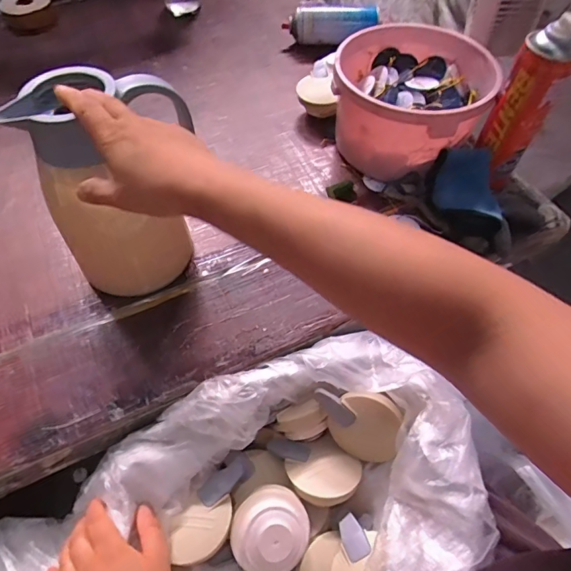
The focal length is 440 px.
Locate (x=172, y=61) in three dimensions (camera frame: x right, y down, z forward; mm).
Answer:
(-218, -432, 841)

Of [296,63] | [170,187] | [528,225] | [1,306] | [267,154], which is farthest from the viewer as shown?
[296,63]

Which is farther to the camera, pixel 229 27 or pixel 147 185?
pixel 229 27

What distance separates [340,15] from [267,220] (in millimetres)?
721

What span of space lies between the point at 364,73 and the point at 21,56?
0.641 m

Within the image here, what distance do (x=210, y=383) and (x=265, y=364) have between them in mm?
64

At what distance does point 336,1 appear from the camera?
1.112 meters

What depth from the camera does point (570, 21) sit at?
473mm

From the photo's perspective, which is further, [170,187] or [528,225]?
[528,225]

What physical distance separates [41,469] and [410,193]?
576 millimetres

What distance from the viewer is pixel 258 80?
82.0 cm

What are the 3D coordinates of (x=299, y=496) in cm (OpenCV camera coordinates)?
(1.6, 23.4, 48.5)

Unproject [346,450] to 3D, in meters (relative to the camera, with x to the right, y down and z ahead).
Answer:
(0.072, 0.192, 0.508)

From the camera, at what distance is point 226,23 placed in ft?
3.085

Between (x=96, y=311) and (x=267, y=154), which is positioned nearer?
(x=96, y=311)

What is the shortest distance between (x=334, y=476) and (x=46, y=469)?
0.314 m

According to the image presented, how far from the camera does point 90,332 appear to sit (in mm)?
512

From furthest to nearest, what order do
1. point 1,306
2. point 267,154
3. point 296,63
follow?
point 296,63 > point 267,154 > point 1,306

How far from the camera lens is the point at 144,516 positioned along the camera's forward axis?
43.4 centimetres

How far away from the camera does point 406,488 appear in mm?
438

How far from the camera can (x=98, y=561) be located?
39.4 centimetres

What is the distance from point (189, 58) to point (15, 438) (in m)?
0.728

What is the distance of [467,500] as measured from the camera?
412 millimetres
